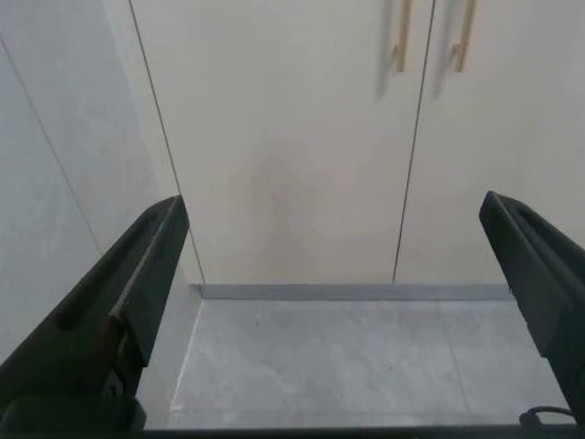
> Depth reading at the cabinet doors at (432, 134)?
60.2 centimetres
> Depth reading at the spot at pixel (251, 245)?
74.8 centimetres
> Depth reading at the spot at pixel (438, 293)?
88.4 centimetres
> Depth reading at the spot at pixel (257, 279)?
80.1 centimetres
